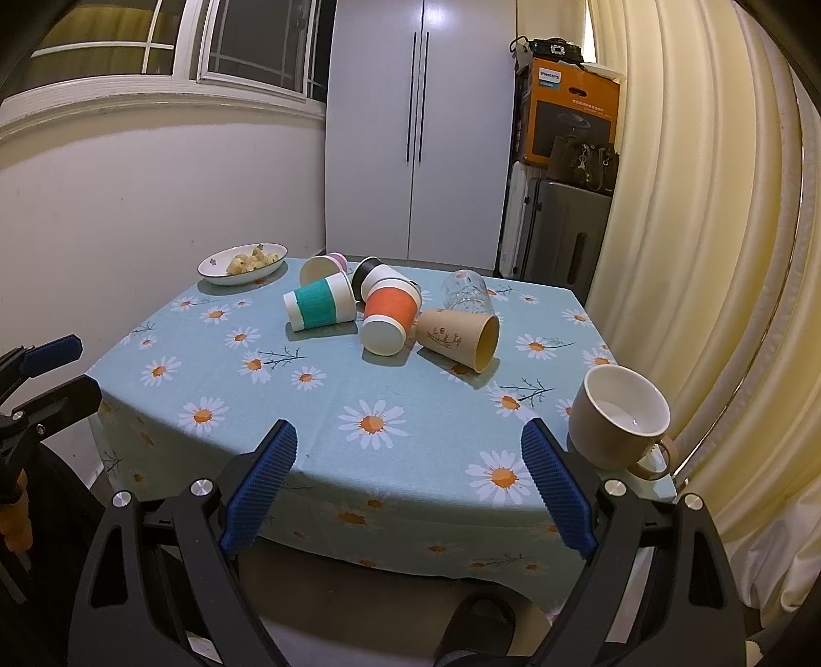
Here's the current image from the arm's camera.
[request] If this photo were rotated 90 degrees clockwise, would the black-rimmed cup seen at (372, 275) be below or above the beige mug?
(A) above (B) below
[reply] (A) above
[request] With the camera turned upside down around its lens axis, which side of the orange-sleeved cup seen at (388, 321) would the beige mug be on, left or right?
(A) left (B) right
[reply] (A) left
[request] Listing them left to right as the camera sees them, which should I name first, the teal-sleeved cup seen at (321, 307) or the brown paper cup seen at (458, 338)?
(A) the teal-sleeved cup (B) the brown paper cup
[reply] (A) the teal-sleeved cup
